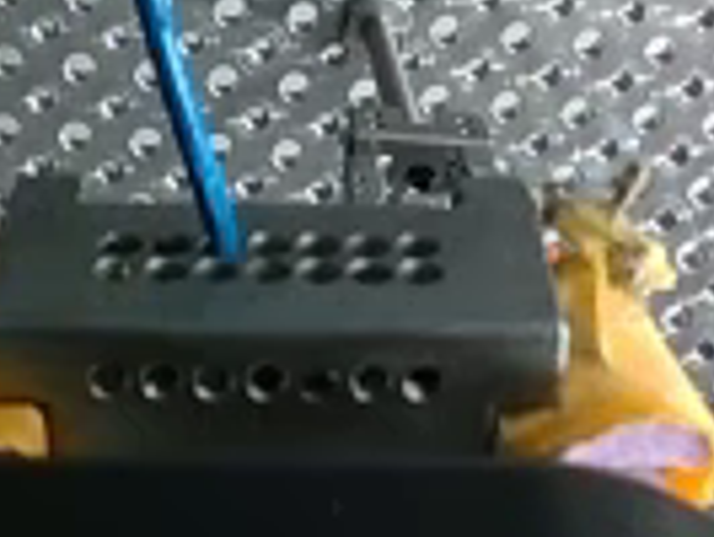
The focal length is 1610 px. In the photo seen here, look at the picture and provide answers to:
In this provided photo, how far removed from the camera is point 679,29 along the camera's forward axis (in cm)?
46.2

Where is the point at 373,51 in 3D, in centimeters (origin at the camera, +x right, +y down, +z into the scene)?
(0.4, -6.0, 44.3)

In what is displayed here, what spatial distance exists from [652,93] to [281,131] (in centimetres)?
10.7

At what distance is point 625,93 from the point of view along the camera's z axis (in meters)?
0.469

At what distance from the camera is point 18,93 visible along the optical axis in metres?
0.459

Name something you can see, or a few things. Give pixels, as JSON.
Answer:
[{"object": "grey connector", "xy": [260, 260]}]

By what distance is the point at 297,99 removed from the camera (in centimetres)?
46.5

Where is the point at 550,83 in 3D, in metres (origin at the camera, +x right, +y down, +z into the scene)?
(0.056, -0.053, 0.468)

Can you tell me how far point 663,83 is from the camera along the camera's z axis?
0.468m

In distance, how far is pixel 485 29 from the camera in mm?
459

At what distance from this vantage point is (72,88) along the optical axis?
0.460 meters

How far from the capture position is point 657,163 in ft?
1.568
